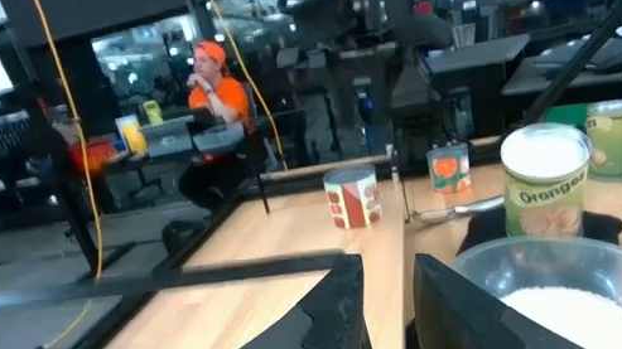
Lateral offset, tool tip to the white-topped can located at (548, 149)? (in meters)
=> right: 0.152
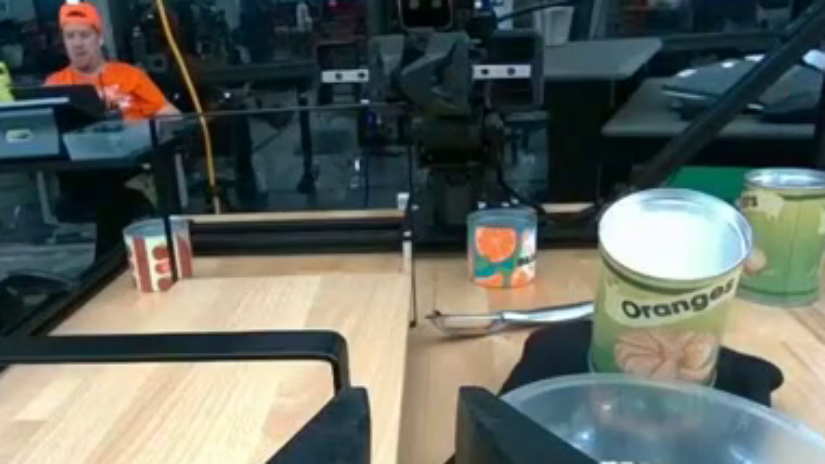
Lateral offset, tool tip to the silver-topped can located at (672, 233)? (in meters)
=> right: 0.147
